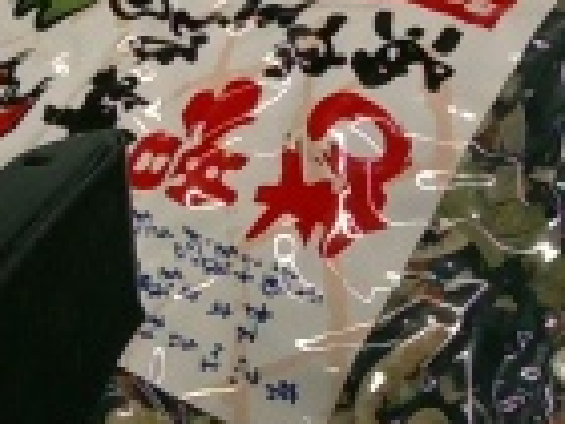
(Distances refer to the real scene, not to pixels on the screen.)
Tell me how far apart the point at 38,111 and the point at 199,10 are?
0.117 feet

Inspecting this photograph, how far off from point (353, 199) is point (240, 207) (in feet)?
0.06

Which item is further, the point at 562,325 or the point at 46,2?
the point at 46,2

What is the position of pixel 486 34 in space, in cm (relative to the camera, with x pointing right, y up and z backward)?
(3.7, 3.2, -15.2)

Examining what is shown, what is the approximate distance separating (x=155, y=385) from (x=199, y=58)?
61 millimetres

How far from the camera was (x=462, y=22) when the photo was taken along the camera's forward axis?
0.506 feet

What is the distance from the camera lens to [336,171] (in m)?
0.15

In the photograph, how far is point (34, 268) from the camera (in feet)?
0.26

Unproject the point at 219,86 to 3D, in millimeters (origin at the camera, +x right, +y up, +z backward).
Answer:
(-11, 23, -160)

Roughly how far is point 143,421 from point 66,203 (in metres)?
0.06

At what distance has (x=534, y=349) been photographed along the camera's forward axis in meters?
0.13

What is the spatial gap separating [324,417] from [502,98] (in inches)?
2.38

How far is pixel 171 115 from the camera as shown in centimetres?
16.0

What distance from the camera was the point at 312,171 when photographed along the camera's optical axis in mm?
148

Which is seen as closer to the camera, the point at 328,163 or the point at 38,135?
the point at 328,163

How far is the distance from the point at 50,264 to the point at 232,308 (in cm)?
6.2

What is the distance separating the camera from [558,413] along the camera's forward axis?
0.13 m

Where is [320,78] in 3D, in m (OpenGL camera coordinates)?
(0.007, 0.024, -0.156)

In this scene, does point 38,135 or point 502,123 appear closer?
point 502,123

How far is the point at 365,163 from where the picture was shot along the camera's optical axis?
0.481ft

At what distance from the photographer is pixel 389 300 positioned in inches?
5.40
